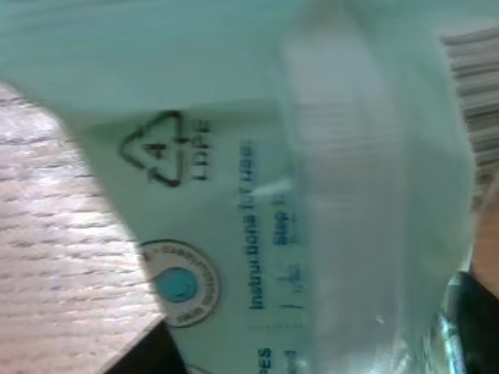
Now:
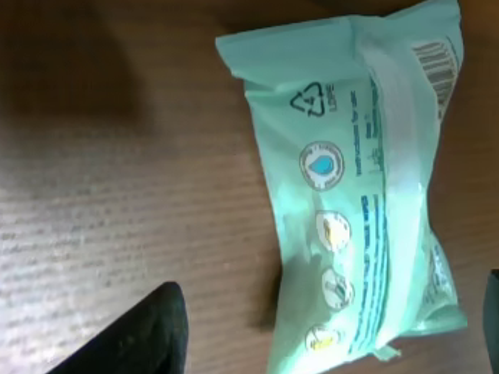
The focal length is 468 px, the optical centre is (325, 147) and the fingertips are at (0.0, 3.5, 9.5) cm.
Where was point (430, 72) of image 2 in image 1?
[475, 104]
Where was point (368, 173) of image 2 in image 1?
[279, 308]
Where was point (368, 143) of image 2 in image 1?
[281, 253]
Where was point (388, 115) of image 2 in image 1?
[323, 211]
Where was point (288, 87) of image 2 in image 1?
[115, 113]
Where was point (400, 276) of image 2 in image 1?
out of view
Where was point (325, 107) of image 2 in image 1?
[186, 169]
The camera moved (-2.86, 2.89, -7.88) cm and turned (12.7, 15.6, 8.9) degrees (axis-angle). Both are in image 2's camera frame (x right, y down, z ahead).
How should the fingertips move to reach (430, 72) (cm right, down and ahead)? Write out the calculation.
In image 1: (475, 104)
Lens distortion: small
With the camera's turn undone = (475, 104) rotated by (-12.7, -15.6, -8.9) degrees = (343, 196)
Shift in y = 196 - 72 = 124 px
Pixels from centre = 196 - 147 = 49 px
Depth = (focal length * move down - pixels from centre * move ahead) / shift = (468 * 2.89 - 49 * (-7.88)) / 124 = (1352.52 - (-386.12)) / 124 = 1738.64 / 124 = 14.0 cm
Right of the camera = (x - centre x) * depth / focal length = (430 - 325) * 14.0 / 468 = 3.1 cm
Down from the camera = (y - centre y) * depth / focal length = (72 - 147) * 14.0 / 468 = -2.2 cm
From the fingertips = (right, down, depth) - fingertips = (3.1, -2.2, 14.0) - (0.0, 3.5, 9.5) = (3.1, -5.7, 4.5) cm
If I closed now, would that point be between the fingertips? no
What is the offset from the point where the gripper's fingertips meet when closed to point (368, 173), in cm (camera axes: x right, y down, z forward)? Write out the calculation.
In image 1: (279, 308)
Lens distortion: small
With the camera's turn undone = (279, 308) rotated by (-12.7, -15.6, -8.9) degrees = (170, 469)
Shift in y = 469 - 173 = 296 px
Pixels from centre = 469 - 147 = 322 px
Depth = (focal length * move down - pixels from centre * move ahead) / shift = (468 * 2.89 - 322 * (-7.88)) / 296 = (1352.52 - (-2537.36)) / 296 = 3889.88 / 296 = 13.1 cm
Right of the camera = (x - centre x) * depth / focal length = (368 - 325) * 13.1 / 468 = 1.2 cm
Down from the camera = (y - centre y) * depth / focal length = (173 - 147) * 13.1 / 468 = 0.7 cm
From the fingertips = (right, down, depth) - fingertips = (1.2, 0.7, 13.1) - (0.0, 3.5, 9.5) = (1.2, -2.8, 3.6) cm
If I closed now, would that point be between the fingertips? no
